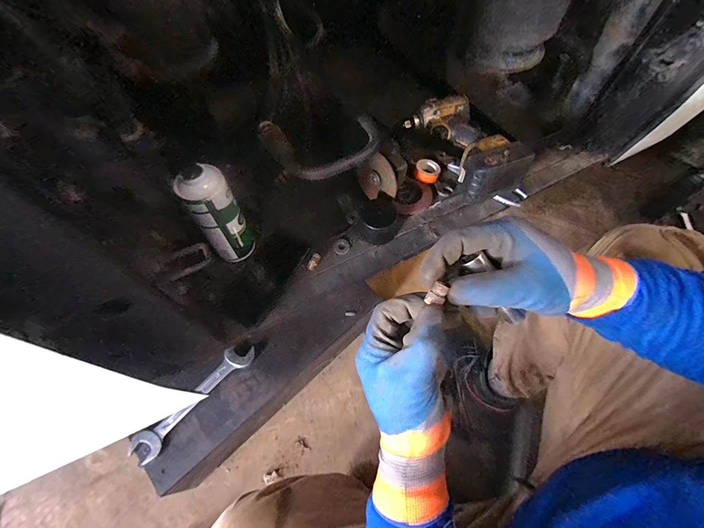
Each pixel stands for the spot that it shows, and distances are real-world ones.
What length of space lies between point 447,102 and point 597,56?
1.036 ft

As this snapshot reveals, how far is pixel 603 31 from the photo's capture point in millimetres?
622

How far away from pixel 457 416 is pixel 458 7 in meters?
0.88

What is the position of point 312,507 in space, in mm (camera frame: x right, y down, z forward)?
(-43, 266, 356)

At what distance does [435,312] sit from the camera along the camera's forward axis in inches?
9.80

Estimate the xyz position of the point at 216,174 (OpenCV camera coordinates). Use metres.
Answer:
(-0.179, -0.119, 0.431)

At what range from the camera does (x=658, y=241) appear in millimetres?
398

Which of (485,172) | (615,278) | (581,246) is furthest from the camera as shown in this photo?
(581,246)

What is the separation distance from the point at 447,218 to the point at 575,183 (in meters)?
0.72

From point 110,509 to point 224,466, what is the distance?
0.22 m

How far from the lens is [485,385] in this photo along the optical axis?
658 millimetres

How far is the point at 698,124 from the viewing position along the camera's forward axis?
1.00m

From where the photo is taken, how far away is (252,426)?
636 mm

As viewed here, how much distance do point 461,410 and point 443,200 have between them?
1.576 feet

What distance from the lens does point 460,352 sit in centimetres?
73.9

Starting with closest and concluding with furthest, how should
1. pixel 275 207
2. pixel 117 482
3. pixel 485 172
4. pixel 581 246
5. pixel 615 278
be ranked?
pixel 615 278
pixel 485 172
pixel 275 207
pixel 117 482
pixel 581 246

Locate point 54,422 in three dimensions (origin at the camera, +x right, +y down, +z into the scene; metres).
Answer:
(-0.541, 0.289, 0.593)

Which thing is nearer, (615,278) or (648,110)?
(615,278)

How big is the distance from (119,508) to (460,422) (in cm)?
72.4

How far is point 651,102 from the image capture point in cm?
54.0

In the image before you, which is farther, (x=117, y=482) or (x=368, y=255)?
(x=117, y=482)

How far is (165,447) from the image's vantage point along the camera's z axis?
1.888ft
